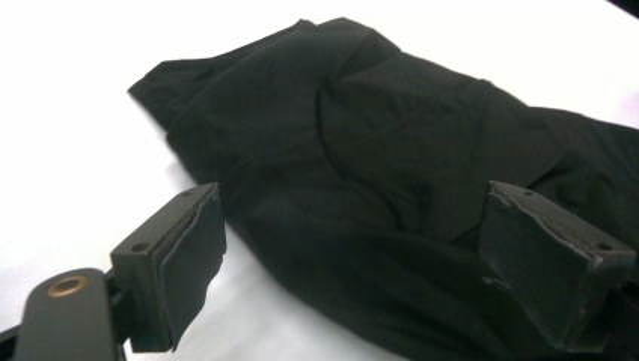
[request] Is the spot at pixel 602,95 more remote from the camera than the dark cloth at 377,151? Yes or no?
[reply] yes
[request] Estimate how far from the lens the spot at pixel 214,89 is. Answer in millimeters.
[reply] ~174 millimeters
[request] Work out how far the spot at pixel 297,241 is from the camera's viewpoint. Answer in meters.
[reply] ~0.136 meters
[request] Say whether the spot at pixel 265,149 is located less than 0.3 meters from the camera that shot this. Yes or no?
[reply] yes
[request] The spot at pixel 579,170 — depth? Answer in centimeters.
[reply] ~19.8 centimeters
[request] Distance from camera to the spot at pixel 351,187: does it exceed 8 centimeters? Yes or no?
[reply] yes
